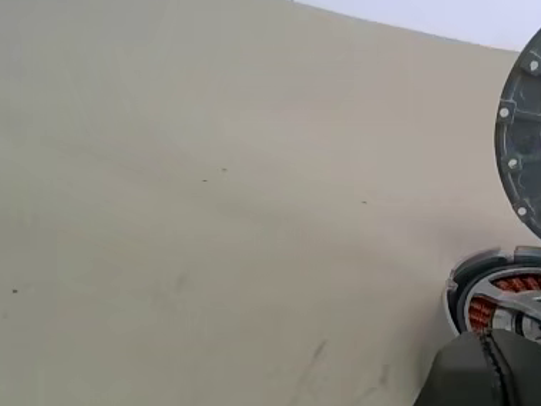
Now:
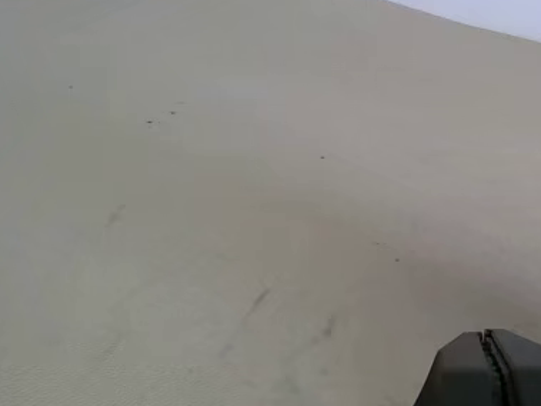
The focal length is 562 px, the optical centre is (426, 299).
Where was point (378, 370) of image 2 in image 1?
out of view
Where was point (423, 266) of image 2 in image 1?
hidden
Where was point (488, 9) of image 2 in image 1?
[512, 32]
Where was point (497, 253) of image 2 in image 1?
hidden
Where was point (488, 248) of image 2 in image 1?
hidden
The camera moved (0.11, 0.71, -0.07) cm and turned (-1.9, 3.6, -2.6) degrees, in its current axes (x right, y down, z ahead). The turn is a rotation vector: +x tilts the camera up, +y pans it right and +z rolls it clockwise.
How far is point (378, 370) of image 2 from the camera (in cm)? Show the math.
In image 1: out of view, so can't triangulate
Estimated depth ≈ 16.4 cm
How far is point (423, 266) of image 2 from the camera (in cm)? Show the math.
In image 1: hidden, so can't triangulate
Estimated depth ≈ 20.9 cm
